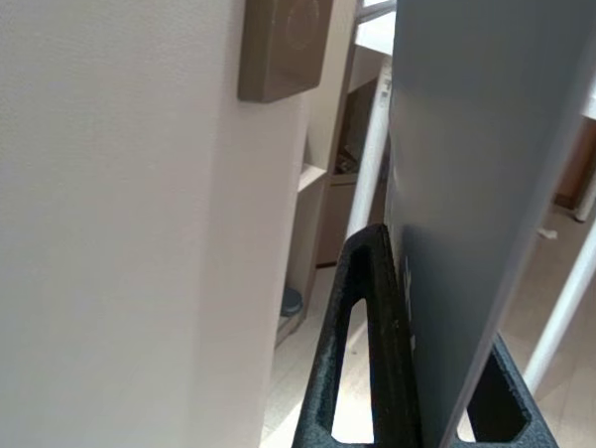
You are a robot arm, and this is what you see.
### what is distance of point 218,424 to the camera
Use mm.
642 mm

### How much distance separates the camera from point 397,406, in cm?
8.6 cm

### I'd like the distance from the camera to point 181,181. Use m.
0.433 m

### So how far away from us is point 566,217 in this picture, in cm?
225.5 cm

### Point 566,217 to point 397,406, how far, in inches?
93.3 in

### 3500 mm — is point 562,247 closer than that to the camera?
yes

